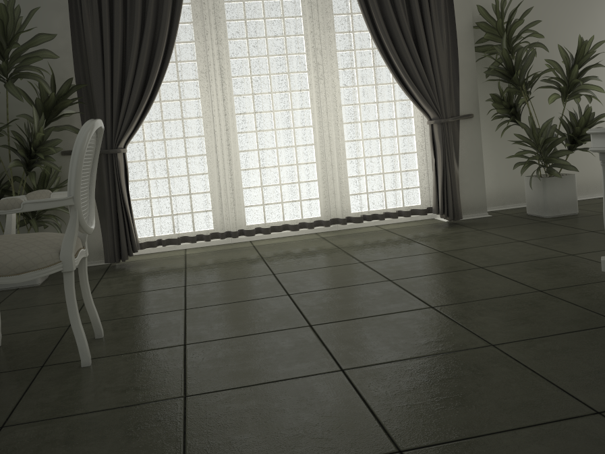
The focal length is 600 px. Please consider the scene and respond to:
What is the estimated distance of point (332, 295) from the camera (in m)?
3.36

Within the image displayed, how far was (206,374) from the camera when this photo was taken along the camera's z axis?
7.82 ft

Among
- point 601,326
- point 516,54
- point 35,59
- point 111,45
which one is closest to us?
point 601,326

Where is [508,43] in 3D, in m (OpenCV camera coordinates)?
(1.89, -1.68, 5.35)

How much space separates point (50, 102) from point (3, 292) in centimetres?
140

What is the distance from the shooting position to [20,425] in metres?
2.09

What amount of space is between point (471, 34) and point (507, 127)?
927 millimetres

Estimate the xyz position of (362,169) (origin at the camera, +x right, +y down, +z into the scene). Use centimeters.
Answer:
(54, -52, 534)

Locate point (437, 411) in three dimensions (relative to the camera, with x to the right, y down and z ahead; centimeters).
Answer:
(42, 57, 191)

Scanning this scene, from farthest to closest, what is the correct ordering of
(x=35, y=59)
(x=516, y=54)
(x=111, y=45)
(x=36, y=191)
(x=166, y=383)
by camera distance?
(x=516, y=54) → (x=111, y=45) → (x=35, y=59) → (x=36, y=191) → (x=166, y=383)

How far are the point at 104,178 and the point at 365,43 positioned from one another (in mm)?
2513

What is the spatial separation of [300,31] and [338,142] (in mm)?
1021

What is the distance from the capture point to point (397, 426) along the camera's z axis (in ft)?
6.05

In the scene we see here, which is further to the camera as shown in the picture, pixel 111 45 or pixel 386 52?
pixel 386 52

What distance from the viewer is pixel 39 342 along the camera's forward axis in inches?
118

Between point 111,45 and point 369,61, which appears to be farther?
point 369,61

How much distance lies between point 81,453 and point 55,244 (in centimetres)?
104

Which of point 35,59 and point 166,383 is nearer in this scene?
point 166,383

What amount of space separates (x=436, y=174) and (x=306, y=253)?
4.72ft

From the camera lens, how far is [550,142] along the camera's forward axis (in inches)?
203

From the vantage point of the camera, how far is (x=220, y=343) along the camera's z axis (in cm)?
274

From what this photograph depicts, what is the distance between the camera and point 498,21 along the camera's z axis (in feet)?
17.1

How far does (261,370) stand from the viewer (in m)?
2.38
